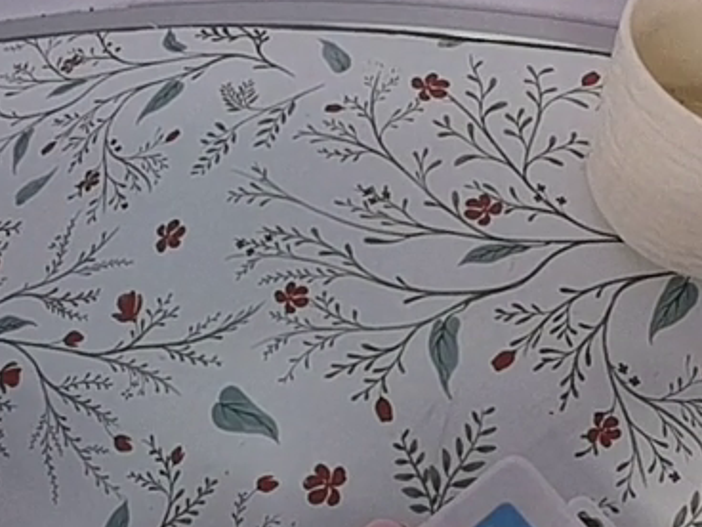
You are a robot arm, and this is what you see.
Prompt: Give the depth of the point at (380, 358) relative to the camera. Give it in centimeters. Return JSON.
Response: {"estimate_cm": 25.6}

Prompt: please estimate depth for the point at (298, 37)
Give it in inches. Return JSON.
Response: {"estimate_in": 13.8}

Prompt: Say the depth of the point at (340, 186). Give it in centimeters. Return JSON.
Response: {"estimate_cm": 29.7}

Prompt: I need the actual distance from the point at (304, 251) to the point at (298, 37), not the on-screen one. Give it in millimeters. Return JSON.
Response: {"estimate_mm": 139}

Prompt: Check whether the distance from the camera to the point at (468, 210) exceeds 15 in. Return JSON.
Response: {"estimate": false}

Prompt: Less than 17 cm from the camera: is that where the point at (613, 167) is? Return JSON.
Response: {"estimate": false}

